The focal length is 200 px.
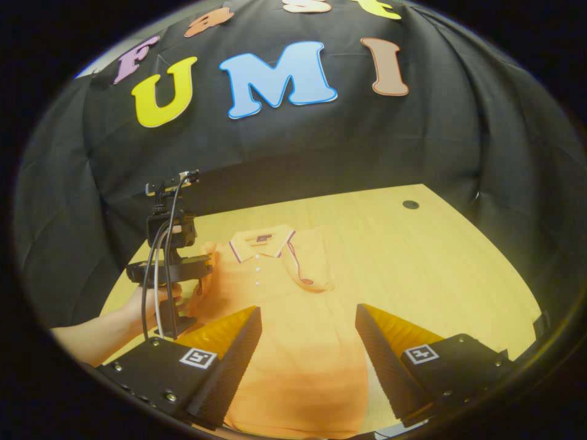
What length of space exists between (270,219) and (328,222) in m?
0.178

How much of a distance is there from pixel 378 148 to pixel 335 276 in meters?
0.518

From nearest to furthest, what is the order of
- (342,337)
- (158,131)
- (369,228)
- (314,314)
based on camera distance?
(342,337) < (314,314) < (369,228) < (158,131)

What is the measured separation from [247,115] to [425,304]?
729 millimetres

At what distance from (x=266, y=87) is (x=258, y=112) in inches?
4.14

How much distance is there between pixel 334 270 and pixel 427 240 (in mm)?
245

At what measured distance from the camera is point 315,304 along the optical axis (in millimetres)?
309

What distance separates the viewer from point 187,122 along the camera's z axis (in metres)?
0.542

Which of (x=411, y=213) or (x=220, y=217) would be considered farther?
(x=220, y=217)

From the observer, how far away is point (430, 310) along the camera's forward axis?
0.778 feet

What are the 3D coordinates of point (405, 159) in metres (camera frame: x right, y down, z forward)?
(0.410, -0.260, 0.609)

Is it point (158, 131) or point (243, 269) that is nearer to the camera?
point (243, 269)

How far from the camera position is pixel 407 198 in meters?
0.576

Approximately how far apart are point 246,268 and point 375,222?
351 mm

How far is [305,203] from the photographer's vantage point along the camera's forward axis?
0.650 meters

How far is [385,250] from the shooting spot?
39.6 centimetres

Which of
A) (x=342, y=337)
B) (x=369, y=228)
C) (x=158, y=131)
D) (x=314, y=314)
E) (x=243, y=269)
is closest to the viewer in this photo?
(x=342, y=337)

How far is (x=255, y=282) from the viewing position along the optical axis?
1.233ft

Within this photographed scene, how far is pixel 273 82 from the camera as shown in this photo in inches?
18.79

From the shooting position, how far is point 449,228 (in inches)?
15.82

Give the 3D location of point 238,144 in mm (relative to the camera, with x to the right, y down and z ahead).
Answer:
(-188, -286, 595)

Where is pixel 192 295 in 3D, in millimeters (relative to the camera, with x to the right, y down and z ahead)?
(-216, 177, 346)
